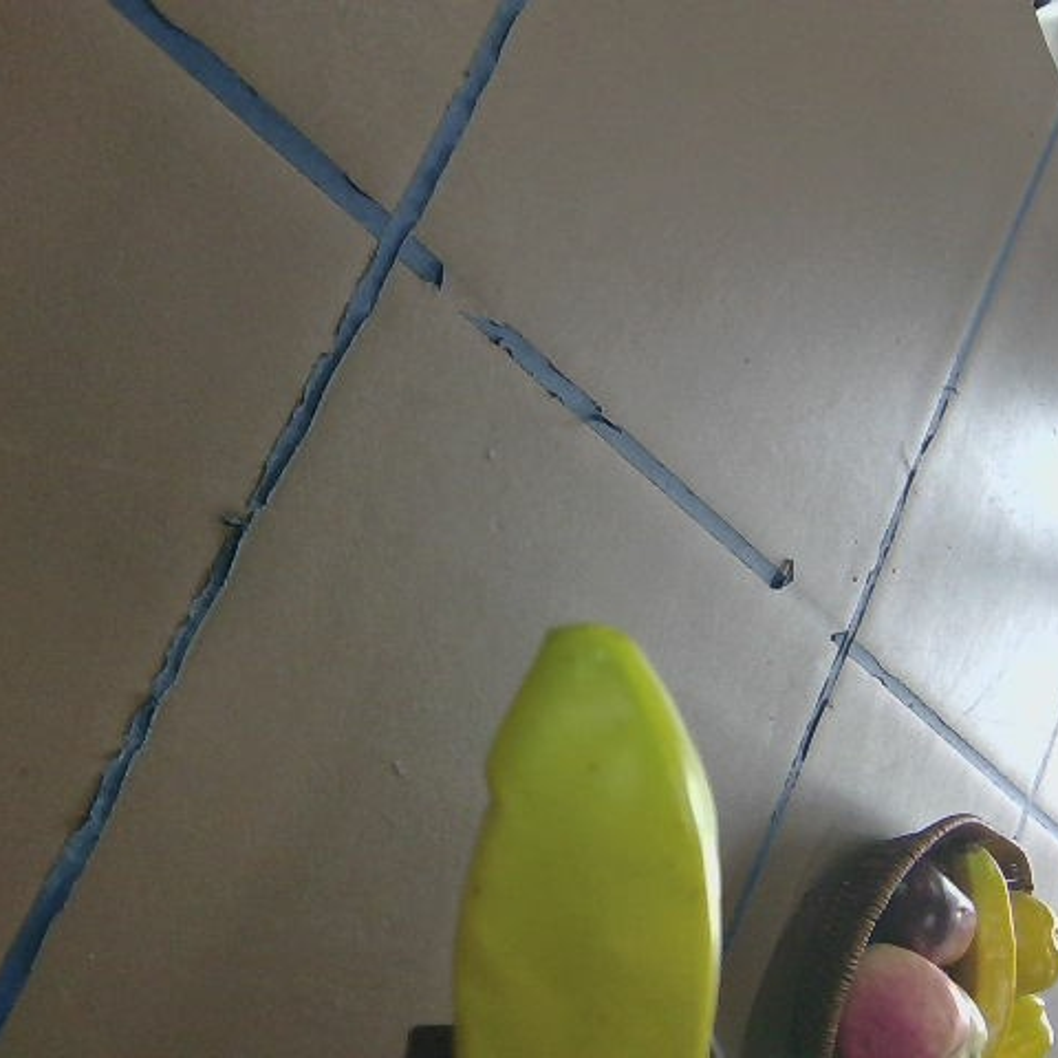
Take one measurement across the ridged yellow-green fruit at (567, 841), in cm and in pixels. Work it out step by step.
True size ≈ 2.9 cm
Endpoints: (479, 841), (715, 841)
Size in pixels = 715 - 479 = 236 px
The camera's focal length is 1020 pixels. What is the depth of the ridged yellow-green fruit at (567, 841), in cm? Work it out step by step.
Distance = focal length × true size / size in pixels = 1020 × 2.9 / 236 = 12.5 cm
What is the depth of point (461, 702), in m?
0.409
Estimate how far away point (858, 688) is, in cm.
63.0
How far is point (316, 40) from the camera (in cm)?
31.7
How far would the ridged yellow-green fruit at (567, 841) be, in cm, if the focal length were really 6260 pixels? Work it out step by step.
Distance = focal length × true size / size in pixels = 6260 × 2.9 / 236 = 76.9 cm
